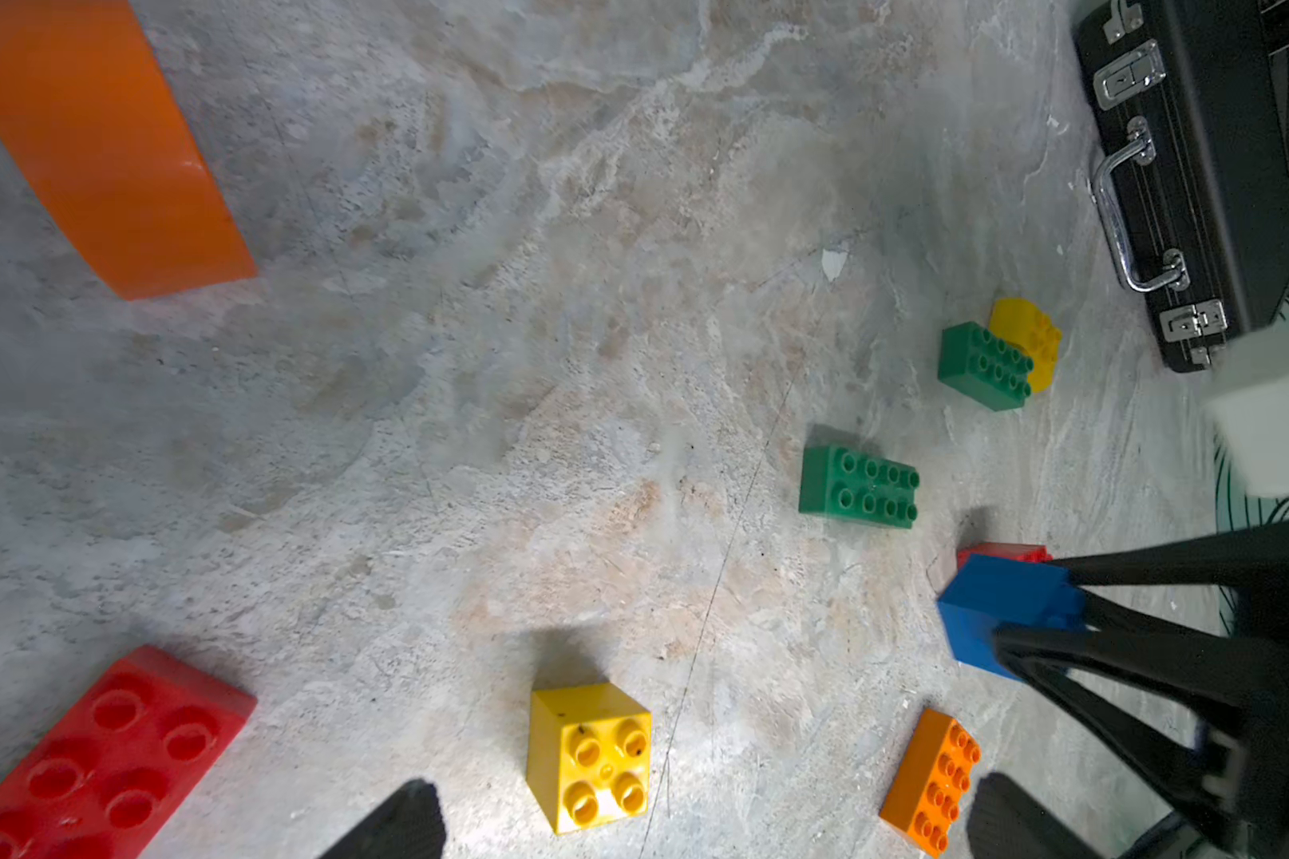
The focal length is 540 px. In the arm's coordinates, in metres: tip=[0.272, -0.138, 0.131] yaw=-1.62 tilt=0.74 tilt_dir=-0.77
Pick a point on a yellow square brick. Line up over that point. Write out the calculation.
Yellow square brick: pixel (591, 754)
Where the gripper would land: (535, 652)
Offset right in the picture ≈ 0.008 m
Offset up in the picture ≈ -0.023 m
Picture right, in the arm's axes = (cos(yaw), sin(yaw)) = (cos(-1.62), sin(-1.62)) = (-0.049, -0.999)
Picture up, in the arm's axes = (-sin(yaw), cos(yaw)) = (0.999, -0.049)
Move = offset right × picture right + offset up × picture up = 0.008 × (-0.049, -0.999) + (-0.023) × (0.999, -0.049) = (-0.023, -0.007) m
Target = tip + move = (0.272, -0.138) + (-0.023, -0.007) = (0.249, -0.145) m
Distance to move = √((-0.023)² + (-0.007)²) = 0.024 m
Lined up before the move (within 0.02 m)? 0.024 ≥ 0.02, so no
